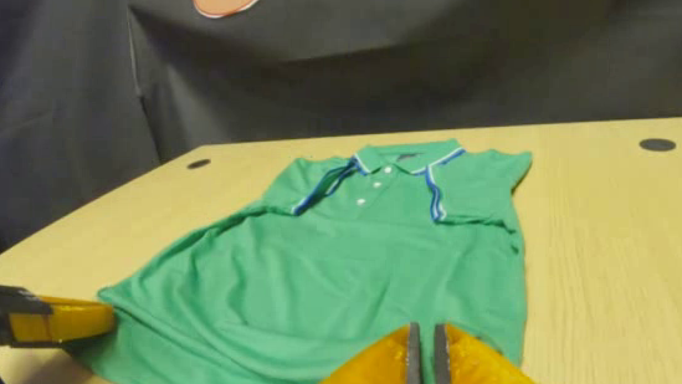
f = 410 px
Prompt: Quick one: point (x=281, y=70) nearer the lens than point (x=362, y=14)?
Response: No.

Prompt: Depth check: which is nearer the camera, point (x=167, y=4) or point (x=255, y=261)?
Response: Point (x=255, y=261).

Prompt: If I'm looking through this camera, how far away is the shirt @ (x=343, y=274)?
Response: 361 mm.

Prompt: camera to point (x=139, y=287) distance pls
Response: 383 mm.

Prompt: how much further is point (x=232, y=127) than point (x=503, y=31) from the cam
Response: 433 mm.

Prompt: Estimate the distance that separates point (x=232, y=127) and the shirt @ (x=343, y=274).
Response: 760 mm.

